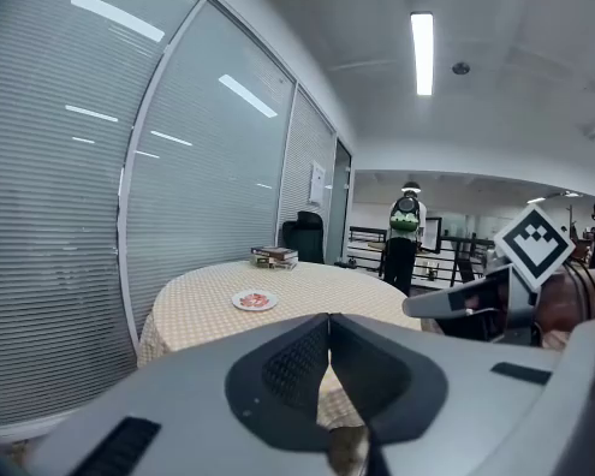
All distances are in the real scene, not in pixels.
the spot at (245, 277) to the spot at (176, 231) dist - 44 cm
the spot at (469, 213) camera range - 316 cm
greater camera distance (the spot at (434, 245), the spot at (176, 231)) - The spot at (434, 245)
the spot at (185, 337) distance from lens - 37 cm
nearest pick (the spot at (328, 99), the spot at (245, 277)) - The spot at (245, 277)
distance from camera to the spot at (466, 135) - 204 cm
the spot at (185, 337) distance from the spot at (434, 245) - 241 cm
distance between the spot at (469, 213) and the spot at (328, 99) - 406 cm
